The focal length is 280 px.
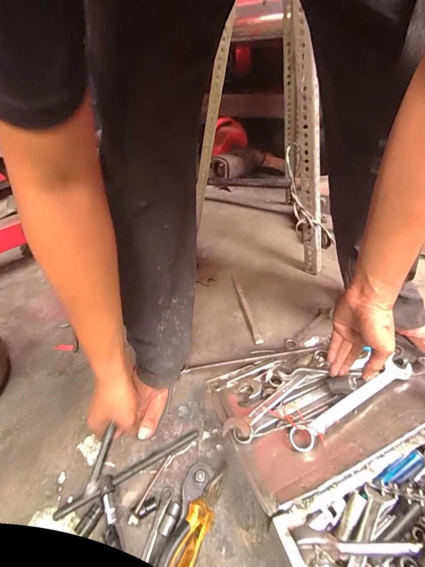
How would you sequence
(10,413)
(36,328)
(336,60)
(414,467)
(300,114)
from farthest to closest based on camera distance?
(36,328)
(300,114)
(10,413)
(336,60)
(414,467)

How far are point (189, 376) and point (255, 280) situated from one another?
35.6cm

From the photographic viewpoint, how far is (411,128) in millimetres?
275

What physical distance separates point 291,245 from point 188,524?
30.83 inches

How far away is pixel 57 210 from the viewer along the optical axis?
250 millimetres

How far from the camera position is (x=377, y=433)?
42.2 centimetres

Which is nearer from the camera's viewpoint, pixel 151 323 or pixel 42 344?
pixel 151 323

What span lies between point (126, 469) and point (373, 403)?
0.437 meters

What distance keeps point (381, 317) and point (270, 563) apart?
0.377 m

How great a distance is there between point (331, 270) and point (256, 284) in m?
0.237

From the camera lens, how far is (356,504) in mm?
406

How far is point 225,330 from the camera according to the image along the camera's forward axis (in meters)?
0.702

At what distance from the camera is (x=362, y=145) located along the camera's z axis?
51.6 centimetres

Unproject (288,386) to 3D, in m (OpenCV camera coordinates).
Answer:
(0.136, 0.185, 0.503)

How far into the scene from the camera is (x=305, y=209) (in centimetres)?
73.9

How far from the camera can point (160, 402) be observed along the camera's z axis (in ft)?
1.775

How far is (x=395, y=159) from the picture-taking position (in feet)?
0.971

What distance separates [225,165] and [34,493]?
1.250m

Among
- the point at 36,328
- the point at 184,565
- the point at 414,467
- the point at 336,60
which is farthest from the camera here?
the point at 36,328

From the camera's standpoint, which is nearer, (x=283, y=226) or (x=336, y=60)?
(x=336, y=60)

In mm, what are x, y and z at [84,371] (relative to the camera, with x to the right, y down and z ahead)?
(-294, 203, 644)

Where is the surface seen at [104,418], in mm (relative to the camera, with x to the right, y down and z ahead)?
(-148, 185, 383)
